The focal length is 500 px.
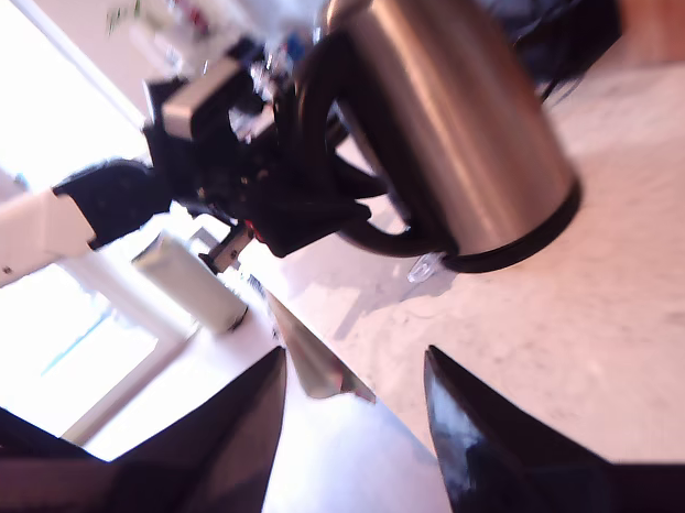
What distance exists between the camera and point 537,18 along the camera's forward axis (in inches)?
22.87

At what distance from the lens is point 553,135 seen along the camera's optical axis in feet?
1.331

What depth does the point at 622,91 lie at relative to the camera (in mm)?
532

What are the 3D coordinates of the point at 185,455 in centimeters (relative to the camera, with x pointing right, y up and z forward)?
(-2.5, -3.1, 8.0)

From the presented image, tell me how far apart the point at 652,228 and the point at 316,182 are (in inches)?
9.87

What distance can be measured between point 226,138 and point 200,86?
4.2 cm

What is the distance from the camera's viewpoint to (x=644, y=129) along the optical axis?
463 mm

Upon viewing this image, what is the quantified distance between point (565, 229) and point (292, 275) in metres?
0.365

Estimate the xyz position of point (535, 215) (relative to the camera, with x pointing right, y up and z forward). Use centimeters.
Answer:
(15.5, 3.3, 40.1)

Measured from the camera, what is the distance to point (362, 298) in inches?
20.89

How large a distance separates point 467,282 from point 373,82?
0.197 meters

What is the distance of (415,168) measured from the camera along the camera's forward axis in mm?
387

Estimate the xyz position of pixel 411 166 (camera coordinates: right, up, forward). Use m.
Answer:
(0.053, 0.070, 0.387)

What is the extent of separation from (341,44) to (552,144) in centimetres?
18.5

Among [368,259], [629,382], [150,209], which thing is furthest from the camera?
[368,259]

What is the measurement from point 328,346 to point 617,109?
38.3 centimetres

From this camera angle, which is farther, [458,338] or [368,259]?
[368,259]

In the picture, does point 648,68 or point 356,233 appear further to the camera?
point 648,68

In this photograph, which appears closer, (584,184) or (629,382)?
(629,382)

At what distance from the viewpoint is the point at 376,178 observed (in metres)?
0.395

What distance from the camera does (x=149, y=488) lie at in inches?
2.40

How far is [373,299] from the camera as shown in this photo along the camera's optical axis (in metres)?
0.516

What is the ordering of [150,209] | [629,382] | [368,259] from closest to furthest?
[629,382] < [150,209] < [368,259]
